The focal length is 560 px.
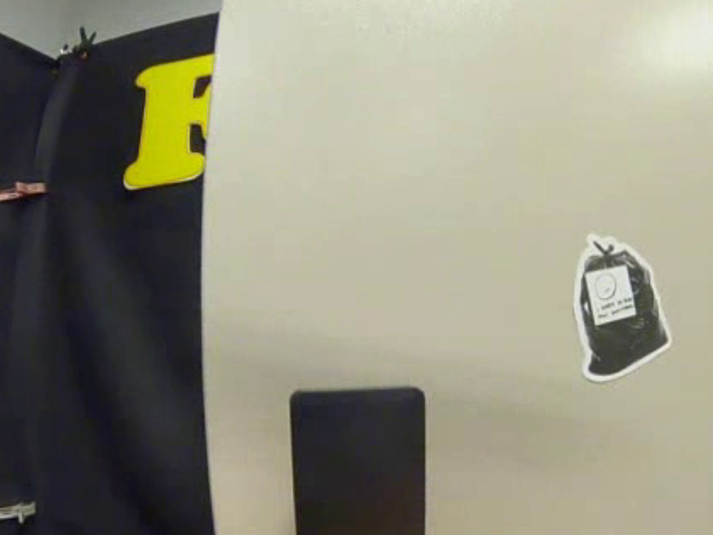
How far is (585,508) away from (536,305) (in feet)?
0.217

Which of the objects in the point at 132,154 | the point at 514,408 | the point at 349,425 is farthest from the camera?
the point at 132,154

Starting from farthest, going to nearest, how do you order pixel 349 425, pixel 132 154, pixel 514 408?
pixel 132 154
pixel 514 408
pixel 349 425

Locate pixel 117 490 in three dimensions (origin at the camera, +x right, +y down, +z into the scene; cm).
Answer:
(-43.0, 43.6, 82.2)

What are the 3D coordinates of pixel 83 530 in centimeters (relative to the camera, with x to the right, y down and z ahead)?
(-50.9, 53.1, 79.6)

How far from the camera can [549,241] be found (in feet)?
0.462

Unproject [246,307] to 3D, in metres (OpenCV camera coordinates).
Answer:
(-0.030, 0.012, 0.145)

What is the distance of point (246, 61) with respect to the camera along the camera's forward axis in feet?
0.522

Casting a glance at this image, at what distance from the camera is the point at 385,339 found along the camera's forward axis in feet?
0.459

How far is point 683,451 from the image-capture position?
12.5 cm

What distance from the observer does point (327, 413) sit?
0.363 feet

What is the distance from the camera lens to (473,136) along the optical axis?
0.485 feet

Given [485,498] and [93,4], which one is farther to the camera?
[93,4]

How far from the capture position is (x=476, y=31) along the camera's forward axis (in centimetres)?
15.3

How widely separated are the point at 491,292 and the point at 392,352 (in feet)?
0.106

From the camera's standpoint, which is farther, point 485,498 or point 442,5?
point 442,5

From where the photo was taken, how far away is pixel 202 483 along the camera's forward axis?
0.810 m

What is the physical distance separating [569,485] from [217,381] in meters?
0.102

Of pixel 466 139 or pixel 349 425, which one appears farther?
pixel 466 139

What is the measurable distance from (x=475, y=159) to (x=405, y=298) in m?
0.048

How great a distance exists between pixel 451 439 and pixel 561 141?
99mm

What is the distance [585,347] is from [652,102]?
87 mm

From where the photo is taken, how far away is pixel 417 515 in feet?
0.345
